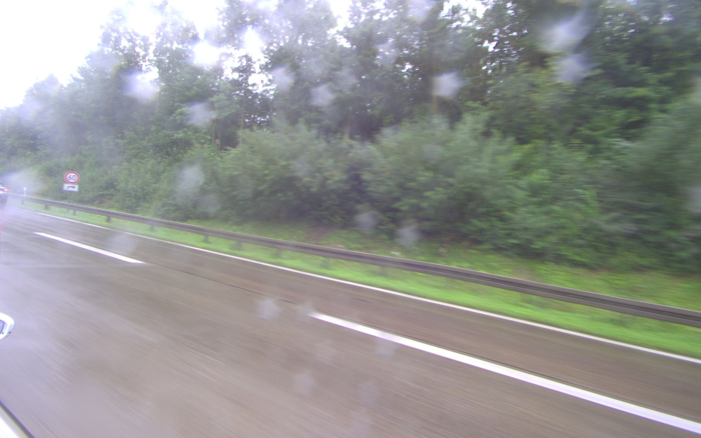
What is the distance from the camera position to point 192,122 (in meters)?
31.1

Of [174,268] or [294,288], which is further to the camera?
[174,268]

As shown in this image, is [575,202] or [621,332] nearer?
[621,332]

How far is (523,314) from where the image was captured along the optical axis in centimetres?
822

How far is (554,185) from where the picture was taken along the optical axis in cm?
1419

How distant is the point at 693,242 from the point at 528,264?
454 cm

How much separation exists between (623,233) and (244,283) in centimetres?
1217

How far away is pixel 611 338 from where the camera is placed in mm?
7282

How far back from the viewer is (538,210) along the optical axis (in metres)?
13.1

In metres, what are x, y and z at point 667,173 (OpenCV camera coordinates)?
(9.68, -1.64, 11.06)

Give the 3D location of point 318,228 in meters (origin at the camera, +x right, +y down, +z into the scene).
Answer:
(-1.67, -0.02, 17.75)

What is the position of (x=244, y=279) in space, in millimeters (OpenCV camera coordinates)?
(-2496, 1132, 8323)

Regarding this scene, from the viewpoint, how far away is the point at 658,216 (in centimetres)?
1136

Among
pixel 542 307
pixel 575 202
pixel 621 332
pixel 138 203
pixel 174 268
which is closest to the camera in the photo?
pixel 621 332

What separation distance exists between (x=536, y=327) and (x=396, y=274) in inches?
167

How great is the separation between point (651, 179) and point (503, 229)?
468cm

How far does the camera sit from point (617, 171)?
45.0ft

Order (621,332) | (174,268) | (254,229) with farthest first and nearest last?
(254,229), (174,268), (621,332)

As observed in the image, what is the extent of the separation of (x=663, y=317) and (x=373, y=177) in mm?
9848

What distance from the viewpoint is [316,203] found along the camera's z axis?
687 inches

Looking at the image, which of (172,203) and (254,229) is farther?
(172,203)

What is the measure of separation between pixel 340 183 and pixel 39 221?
19.0 meters

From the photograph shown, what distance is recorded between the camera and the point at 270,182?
16390mm
